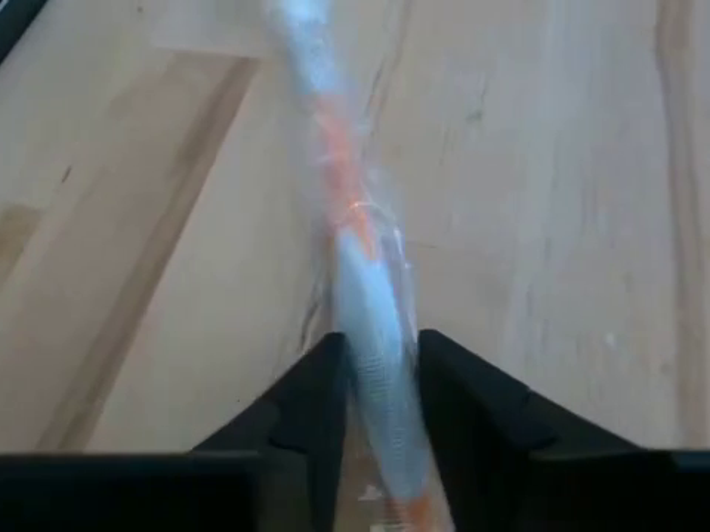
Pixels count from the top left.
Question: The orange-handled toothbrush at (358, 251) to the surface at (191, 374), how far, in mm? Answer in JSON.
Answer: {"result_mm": 49}

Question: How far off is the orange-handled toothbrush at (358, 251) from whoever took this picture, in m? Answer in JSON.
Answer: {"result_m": 0.111}

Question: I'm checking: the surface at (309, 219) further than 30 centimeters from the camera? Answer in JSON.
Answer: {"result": false}

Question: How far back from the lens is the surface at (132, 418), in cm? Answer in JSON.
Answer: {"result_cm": 10.8}

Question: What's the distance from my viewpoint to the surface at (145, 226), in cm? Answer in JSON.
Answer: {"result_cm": 13.0}

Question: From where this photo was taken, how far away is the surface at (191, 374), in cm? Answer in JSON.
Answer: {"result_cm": 11.2}

